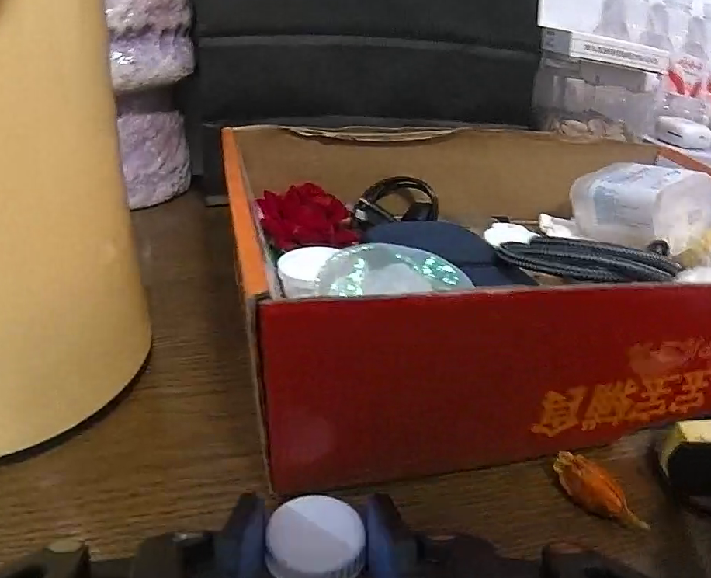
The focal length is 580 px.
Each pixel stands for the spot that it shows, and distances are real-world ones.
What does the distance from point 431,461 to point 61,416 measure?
0.435ft

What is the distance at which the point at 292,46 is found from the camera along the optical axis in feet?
1.276

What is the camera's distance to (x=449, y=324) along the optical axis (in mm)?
154

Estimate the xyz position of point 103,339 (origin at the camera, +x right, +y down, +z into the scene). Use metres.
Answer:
(-0.094, 0.017, 0.202)

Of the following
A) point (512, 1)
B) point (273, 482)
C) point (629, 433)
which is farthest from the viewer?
point (512, 1)

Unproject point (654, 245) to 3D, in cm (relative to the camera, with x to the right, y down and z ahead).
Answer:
(15.8, -2.7, 27.6)

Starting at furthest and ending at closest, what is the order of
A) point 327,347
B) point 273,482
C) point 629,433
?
1. point 629,433
2. point 273,482
3. point 327,347

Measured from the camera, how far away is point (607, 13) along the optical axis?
51.8 centimetres

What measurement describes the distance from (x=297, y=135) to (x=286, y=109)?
0.076m

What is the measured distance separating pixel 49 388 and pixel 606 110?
45.5 cm

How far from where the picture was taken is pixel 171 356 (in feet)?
0.797

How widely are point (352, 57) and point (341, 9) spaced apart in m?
0.038

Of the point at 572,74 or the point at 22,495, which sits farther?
the point at 572,74

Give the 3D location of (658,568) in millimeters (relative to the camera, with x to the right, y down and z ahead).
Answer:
(98, 84, 149)

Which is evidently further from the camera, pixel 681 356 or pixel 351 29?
pixel 351 29

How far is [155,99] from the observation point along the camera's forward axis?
391 mm

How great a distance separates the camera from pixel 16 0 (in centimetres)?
13.3

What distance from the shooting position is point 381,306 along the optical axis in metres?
0.147

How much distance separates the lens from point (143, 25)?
0.350m

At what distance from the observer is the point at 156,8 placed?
1.163ft

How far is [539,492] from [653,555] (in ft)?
0.149

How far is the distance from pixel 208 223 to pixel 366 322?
270mm

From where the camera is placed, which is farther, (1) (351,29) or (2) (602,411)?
(1) (351,29)
